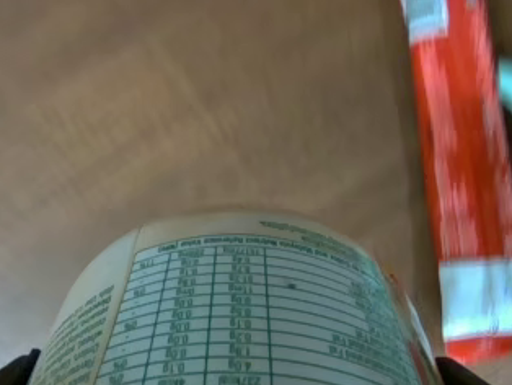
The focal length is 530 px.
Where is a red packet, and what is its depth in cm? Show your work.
Position in the image: (486, 273)
Endpoints: (422, 156), (506, 145)
Size in the image = √((506 - 422)² + (156 - 145)²) = 85 px
Real size ≈ 2.7 cm
Depth = focal length · real size / size in the image = 530 · 2.7 / 85 = 16.8 cm
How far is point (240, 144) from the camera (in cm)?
21.0
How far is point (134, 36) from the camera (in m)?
0.224
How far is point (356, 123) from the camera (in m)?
0.206
